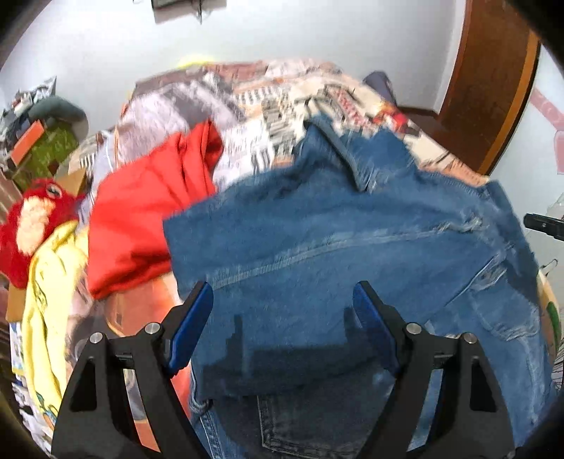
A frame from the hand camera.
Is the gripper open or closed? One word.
Open
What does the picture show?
A black two-fingered gripper reaches toward blue denim clothing spread over a patterned cover, with red and yellow fabric and other items to the left.
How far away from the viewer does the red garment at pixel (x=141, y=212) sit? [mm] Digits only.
259
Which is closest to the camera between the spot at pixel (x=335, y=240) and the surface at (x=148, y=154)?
spot at pixel (x=335, y=240)
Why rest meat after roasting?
Resting lets the juices settle back through the meat, so less runs out when it is cut.
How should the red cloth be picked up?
Pinch a raised fold of it and lift slowly so it doesn't drag the fabric next to it.
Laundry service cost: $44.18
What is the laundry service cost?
It's $44.18
